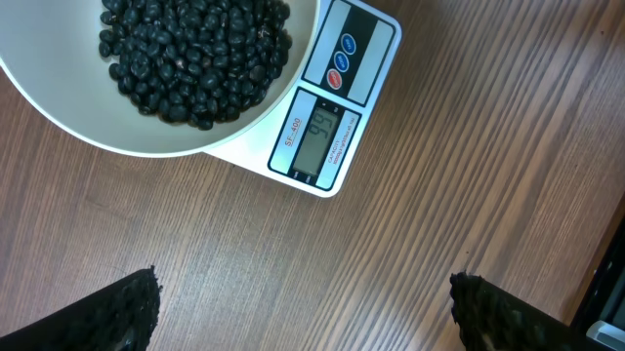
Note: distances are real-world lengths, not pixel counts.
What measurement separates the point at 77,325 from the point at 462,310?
99mm

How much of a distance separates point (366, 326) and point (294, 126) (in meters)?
0.193

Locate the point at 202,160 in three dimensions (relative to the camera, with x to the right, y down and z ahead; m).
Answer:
(-0.093, -0.014, 0.266)

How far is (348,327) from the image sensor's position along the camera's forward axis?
290 mm

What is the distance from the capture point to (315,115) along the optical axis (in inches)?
9.81

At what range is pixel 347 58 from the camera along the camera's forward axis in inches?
9.69

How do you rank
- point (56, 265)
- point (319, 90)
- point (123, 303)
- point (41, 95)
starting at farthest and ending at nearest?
1. point (56, 265)
2. point (319, 90)
3. point (41, 95)
4. point (123, 303)

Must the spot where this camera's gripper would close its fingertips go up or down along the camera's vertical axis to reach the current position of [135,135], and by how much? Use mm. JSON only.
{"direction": "up", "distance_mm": 59}

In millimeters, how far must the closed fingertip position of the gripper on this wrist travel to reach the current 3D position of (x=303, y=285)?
198

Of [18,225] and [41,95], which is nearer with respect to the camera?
[41,95]

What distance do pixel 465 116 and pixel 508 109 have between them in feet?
0.129

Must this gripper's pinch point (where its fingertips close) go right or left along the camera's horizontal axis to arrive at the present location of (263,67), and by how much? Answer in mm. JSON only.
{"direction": "left", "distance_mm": 32}

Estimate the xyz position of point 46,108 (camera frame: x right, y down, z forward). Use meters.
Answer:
(-0.136, -0.035, 0.160)

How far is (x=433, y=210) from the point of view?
0.282 m

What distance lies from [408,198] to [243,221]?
145 millimetres

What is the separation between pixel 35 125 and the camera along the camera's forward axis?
256mm

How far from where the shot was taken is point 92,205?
26.4cm

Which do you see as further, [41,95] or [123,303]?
[41,95]

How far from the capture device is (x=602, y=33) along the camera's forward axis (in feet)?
0.894

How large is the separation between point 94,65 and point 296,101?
0.449ft

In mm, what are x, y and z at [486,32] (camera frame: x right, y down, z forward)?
(148, -123, 267)

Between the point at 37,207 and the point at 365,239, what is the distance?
27.9cm

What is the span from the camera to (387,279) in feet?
0.941

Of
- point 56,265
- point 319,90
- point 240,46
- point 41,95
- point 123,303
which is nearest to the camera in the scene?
point 123,303

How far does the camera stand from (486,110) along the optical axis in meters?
0.275

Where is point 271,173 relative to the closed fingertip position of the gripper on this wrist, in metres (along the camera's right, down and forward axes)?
(-0.032, -0.037, 0.156)
